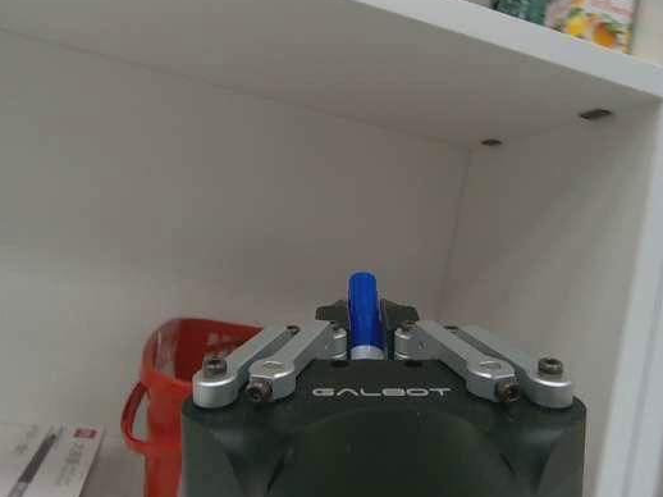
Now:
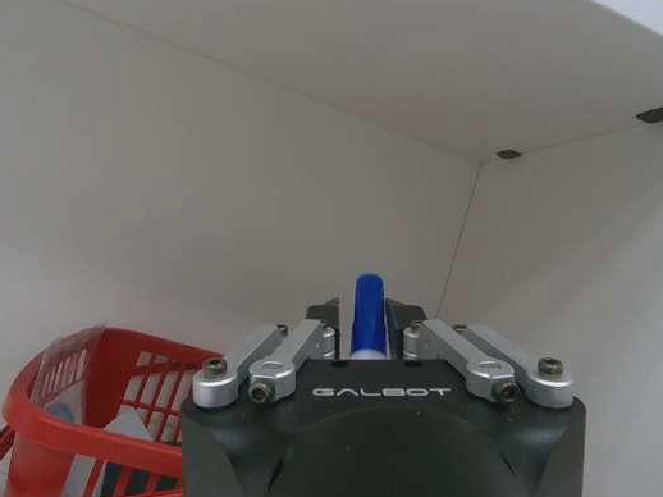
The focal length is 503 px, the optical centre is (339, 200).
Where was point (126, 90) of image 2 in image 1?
[170, 124]
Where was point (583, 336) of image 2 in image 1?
[550, 288]
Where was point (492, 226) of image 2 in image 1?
[482, 204]
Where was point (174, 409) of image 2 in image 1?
hidden
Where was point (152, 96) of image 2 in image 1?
[193, 127]
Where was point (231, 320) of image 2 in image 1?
[276, 302]
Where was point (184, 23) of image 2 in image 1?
[215, 69]
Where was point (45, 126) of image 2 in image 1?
[111, 161]
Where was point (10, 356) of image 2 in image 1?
[109, 346]
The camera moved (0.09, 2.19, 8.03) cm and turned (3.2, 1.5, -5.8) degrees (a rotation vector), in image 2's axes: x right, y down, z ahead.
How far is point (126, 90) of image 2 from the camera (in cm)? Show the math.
In image 1: (170, 124)
Lens distortion: small
Without the rotation = (170, 124) rotated by (-3.2, -1.5, 5.8) degrees = (164, 135)
Shift in y = 135 - 90 = 45 px
Pixels from centre = 135 - 200 = -65 px
Depth = (focal length * move down - pixels from centre * move ahead) / shift = (503 * 2.19 - (-65) * 8.03) / 45 = (1101.57 - (-521.95)) / 45 = 1623.52 / 45 = 36.1 cm
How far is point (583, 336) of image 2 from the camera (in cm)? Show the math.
In image 1: (550, 288)
Lens distortion: small
Without the rotation = (550, 288) rotated by (-3.2, -1.5, 5.8) degrees = (526, 337)
Shift in x = 526 - 583 = -57 px
Pixels from centre = 526 - 339 = 187 px
Depth = (focal length * move right - pixels from centre * move ahead) / shift = (503 * 0.09 - 187 * 8.03) / (-57) = (45.27 - 1501.61) / (-57) = -1456.34 / (-57) = 25.5 cm
